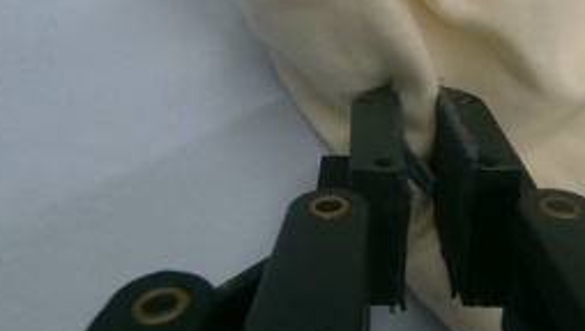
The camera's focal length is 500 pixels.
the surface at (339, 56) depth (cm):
10.9
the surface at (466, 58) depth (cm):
11.9
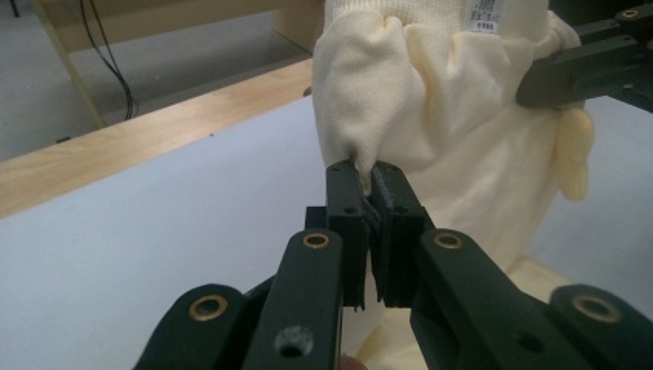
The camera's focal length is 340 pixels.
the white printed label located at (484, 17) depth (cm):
13.1
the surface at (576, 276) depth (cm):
22.5
